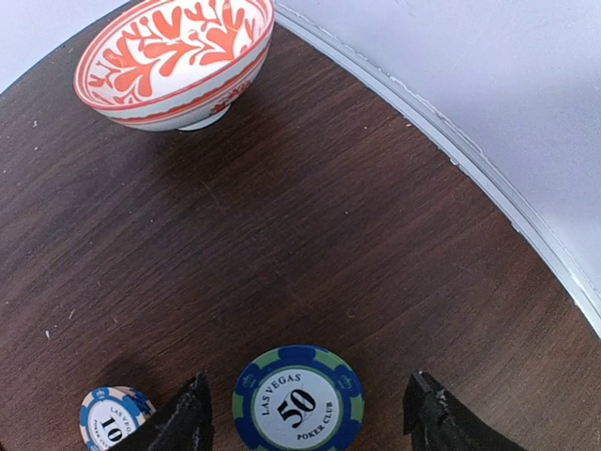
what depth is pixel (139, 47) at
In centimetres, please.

16.7 centimetres.

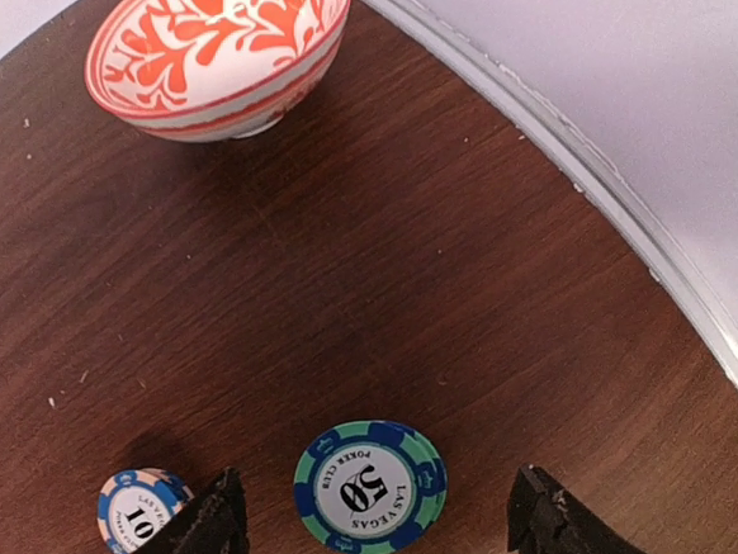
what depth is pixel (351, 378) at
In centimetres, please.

15.3 centimetres.

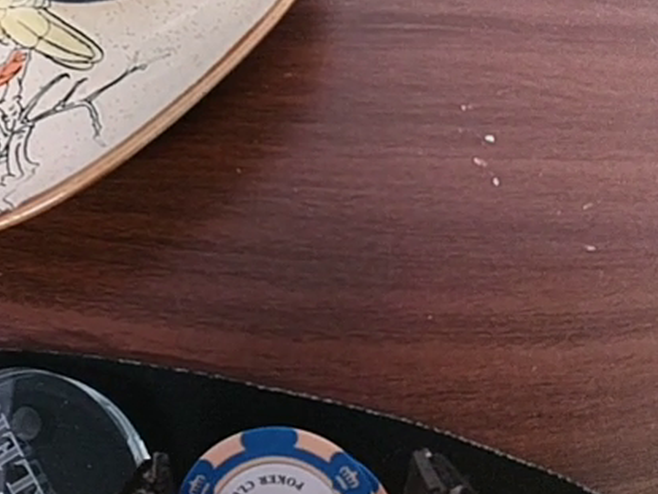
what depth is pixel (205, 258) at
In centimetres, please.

13.1 centimetres.

